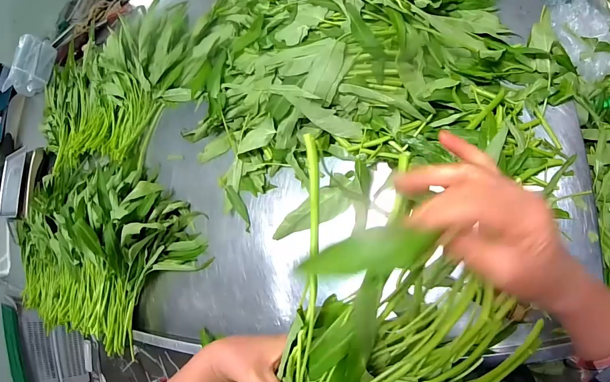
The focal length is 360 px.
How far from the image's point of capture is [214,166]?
673mm

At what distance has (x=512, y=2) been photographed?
19.03 inches

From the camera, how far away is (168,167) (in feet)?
2.42

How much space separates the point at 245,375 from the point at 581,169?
0.49 meters

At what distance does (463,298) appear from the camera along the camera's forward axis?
265 millimetres

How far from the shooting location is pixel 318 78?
1.712 ft

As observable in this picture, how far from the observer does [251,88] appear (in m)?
0.61

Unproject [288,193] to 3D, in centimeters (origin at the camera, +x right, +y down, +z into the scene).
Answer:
(-2.7, 0.5, 58.7)

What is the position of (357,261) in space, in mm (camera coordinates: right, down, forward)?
(27, 37, 184)

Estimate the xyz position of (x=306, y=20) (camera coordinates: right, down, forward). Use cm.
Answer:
(-0.9, -27.9, 54.8)

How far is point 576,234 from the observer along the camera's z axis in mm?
385

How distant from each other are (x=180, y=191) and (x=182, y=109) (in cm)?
18.0

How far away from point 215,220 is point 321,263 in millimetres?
488

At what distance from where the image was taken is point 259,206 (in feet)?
2.00

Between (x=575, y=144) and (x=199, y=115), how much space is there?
2.295 feet

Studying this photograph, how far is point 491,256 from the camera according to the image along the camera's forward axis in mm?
180
